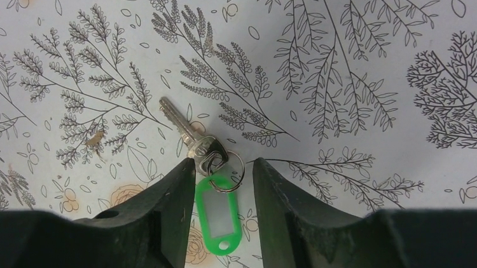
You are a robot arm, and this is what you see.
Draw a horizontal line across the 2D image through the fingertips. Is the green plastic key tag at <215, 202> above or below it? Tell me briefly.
The green plastic key tag at <215, 202> appears below the fingertips in the 2D image.
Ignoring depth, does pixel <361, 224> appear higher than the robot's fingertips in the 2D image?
No.
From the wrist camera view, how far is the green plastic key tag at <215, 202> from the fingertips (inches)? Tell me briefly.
The separation between the fingertips and the green plastic key tag at <215, 202> measures 1.0 inches.
